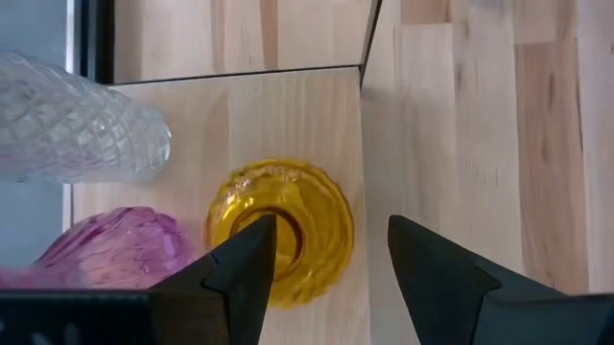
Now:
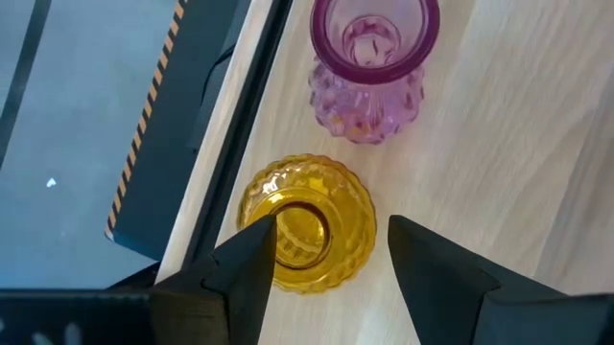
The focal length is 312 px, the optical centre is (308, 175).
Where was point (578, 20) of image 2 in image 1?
[319, 117]
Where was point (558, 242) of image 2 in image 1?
hidden
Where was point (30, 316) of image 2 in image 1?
on the gripper
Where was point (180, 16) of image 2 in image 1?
hidden
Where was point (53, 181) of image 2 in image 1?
hidden
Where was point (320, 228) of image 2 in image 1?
moved
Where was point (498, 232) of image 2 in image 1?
[326, 331]
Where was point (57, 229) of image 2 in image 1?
out of view
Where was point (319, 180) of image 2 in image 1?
moved
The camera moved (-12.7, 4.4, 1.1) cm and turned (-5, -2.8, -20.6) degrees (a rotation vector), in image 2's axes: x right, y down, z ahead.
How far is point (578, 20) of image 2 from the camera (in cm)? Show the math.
In image 1: (319, 117)
Lens distortion: small
With the camera's turn undone = (319, 117) rotated by (5, 2.8, 20.6) degrees = (359, 99)
Shift in x = 359 - 578 = -219 px
Pixels from centre = 359 - 308 = 51 px
Depth = (focal length · move right - pixels from centre · move ahead) / shift = (312 · (-12.7) - 51 · 1.1) / (-219) = (-3962.4 - 56.1) / (-219) = -4018.5 / (-219) = 18.3 cm
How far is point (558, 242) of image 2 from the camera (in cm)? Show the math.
In image 1: hidden, so can't triangulate
Depth ≈ 22.4 cm
